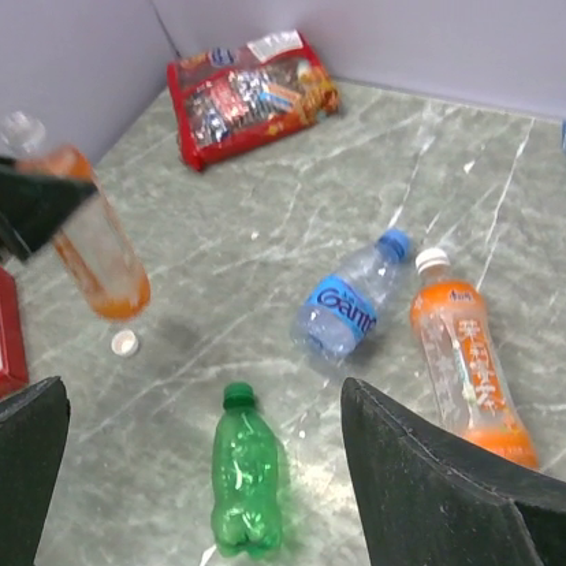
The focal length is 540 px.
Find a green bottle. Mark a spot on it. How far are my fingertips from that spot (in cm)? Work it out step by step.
Where the fingertips would meet: at (201, 391), depth: about 14.9 cm
Green bottle: at (245, 518), depth: about 42.9 cm
Forward = object depth - fingertip depth = 42.9 - 14.9 = 28.0 cm
Right of the fingertips: about 2.5 cm
Down from the fingertips: about 13.6 cm
Total distance = sqrt(forward^2 + right^2 + down^2) = sqrt(28.0^2 + 2.5^2 + 13.6^2) = 31.2 cm
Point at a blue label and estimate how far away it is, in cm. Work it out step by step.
Location: (334, 294)
Edges: (318, 285), (372, 327)
Span in the image = sqrt((372 - 318)^2 + (327 - 285)^2) = 68 px
Real span: about 6.3 cm
Distance = focal length * real span / span in the image = 540 * 6.3 / 68 = 50.0 cm
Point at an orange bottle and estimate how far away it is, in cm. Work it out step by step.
Location: (449, 311)
Edges: (431, 375), (495, 354)
Span in the image = sqrt((495 - 431)^2 + (375 - 354)^2) = 67 px
Real span: about 5.2 cm
Distance = focal length * real span / span in the image = 540 * 5.2 / 67 = 41.9 cm
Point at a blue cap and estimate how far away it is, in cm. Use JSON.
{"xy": [394, 238], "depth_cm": 54.8}
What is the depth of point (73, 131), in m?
0.82
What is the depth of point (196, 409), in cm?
56.1
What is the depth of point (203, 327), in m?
0.61
